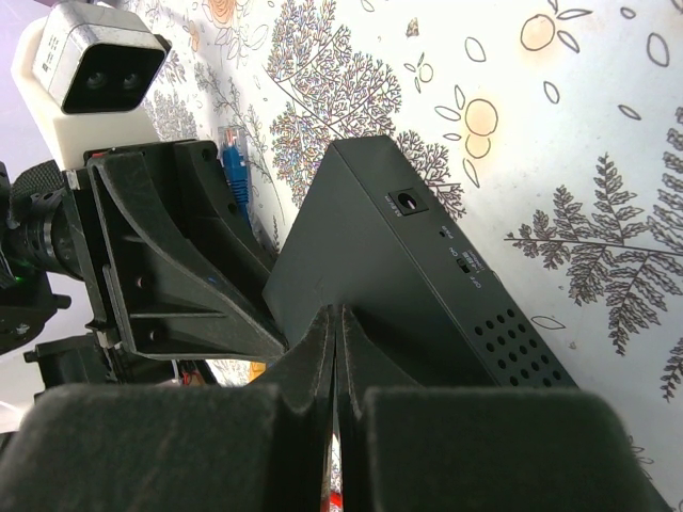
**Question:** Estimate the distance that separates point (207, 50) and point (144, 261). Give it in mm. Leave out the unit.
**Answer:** 134

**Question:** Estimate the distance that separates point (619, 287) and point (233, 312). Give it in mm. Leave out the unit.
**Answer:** 152

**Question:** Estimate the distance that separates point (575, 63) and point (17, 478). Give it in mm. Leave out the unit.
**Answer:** 118

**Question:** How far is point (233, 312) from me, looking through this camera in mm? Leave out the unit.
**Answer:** 194

